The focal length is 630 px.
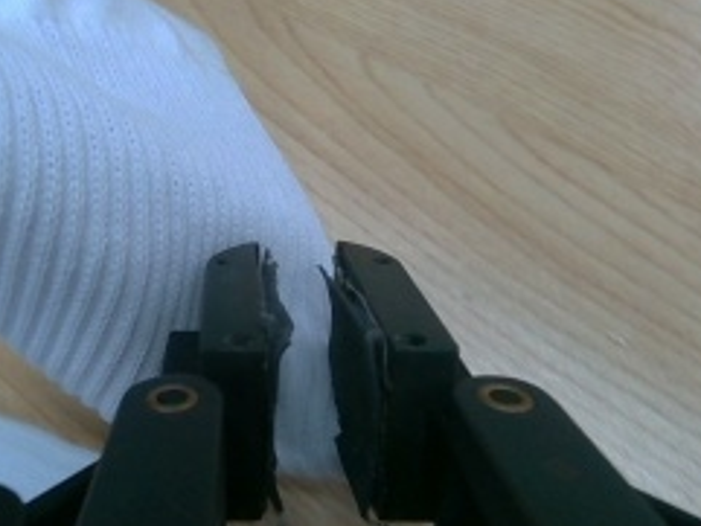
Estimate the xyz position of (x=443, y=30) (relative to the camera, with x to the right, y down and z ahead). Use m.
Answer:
(0.020, -0.052, 0.146)

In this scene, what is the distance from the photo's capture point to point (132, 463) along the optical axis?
5.9cm

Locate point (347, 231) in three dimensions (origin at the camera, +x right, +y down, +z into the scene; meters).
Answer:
(-0.001, -0.006, 0.127)

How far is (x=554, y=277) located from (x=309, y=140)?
0.056 metres

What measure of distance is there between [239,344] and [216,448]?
1.7 centimetres

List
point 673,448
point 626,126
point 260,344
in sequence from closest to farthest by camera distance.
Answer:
point 260,344 < point 673,448 < point 626,126

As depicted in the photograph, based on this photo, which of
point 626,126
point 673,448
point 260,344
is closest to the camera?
point 260,344

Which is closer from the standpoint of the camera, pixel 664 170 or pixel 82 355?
pixel 82 355

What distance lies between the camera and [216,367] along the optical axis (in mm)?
74

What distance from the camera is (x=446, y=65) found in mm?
143

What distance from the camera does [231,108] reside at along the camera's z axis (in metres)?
0.128

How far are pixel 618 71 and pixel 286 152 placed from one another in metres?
0.070

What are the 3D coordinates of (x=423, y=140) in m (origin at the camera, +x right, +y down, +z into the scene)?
(0.015, -0.026, 0.136)

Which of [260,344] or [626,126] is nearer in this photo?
[260,344]

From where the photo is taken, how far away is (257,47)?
5.74 inches

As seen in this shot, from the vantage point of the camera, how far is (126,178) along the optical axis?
3.73 inches

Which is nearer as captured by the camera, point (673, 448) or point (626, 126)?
point (673, 448)

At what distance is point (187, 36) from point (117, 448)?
0.110 meters

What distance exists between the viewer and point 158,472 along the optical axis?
58 mm

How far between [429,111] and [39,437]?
0.327 feet

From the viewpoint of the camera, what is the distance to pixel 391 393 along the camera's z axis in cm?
7.6

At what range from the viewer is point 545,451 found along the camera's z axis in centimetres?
6.7

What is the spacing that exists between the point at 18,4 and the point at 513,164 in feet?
0.358
